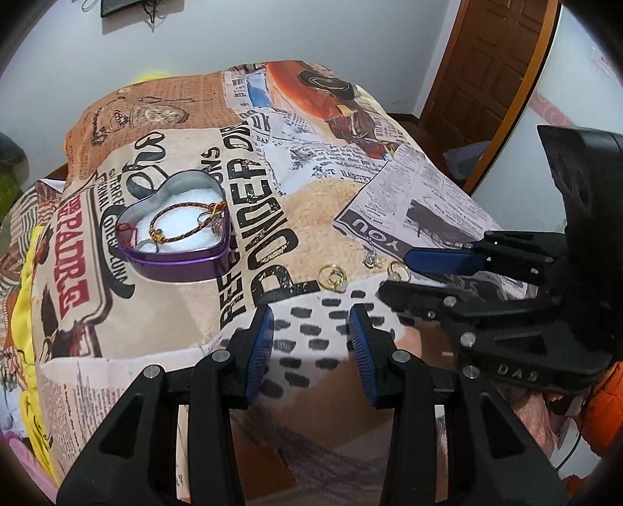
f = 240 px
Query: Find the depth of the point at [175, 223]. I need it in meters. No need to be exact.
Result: 0.17 m
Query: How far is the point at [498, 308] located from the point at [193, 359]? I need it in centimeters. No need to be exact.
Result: 17 cm
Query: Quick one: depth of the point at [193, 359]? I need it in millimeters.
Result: 124 mm
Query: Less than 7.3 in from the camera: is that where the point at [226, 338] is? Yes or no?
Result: yes
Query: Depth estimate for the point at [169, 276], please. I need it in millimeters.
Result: 155 mm
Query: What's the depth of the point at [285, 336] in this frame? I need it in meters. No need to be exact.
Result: 0.12 m
